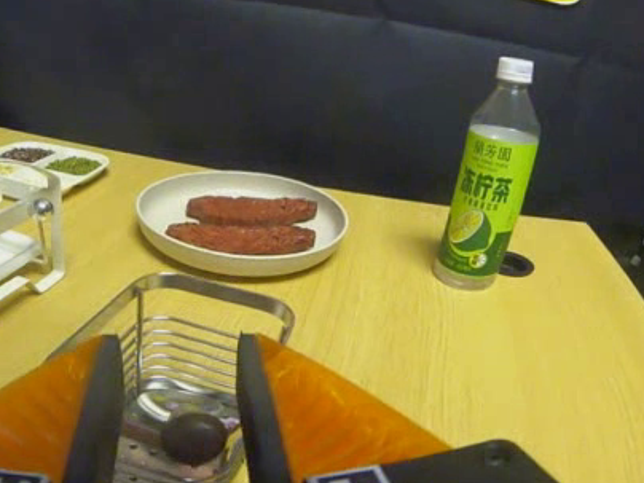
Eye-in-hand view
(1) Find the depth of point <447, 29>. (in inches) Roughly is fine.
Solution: The camera is 24 in from point <447, 29>.
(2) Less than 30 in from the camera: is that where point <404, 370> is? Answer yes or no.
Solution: yes
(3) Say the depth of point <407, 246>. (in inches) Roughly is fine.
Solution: The depth is 20 in.
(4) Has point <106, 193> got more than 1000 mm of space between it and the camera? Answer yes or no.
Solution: no
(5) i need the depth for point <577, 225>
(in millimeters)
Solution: About 599 mm.
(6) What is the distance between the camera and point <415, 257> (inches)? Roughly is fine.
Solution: I'd estimate 19 in.
